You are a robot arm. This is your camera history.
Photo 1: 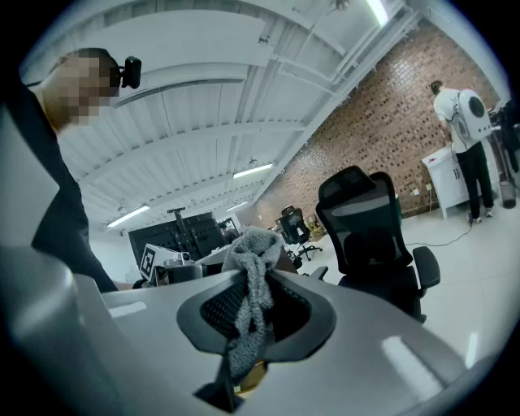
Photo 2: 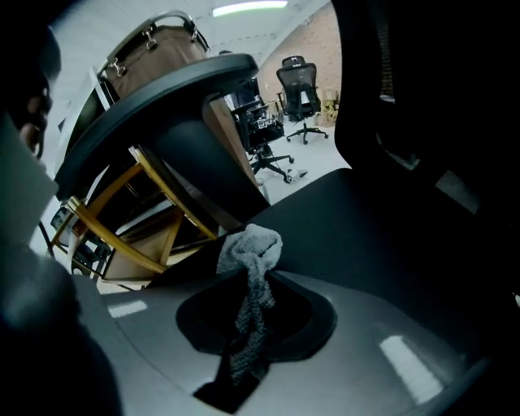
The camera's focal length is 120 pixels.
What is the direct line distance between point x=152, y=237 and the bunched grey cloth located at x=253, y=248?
Roughly 54 centimeters in a straight line.
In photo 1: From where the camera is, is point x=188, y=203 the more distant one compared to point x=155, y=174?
yes
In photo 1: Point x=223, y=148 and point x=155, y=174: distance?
roughly 145 centimeters
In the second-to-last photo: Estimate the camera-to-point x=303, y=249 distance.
I'd say 272 centimeters.
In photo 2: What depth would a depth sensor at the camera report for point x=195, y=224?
Around 48 centimeters.
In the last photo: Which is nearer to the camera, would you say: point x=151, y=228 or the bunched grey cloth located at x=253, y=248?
The bunched grey cloth located at x=253, y=248, I think.
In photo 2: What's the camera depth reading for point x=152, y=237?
Roughly 40 centimeters.
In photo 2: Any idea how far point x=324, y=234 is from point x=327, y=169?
Just about 126 centimeters.
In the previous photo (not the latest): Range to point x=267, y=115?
Its depth is about 203 centimeters.
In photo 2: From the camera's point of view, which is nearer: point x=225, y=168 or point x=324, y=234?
Point x=324, y=234 sits closer.
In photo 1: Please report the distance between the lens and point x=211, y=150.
I'd say 223 centimeters.
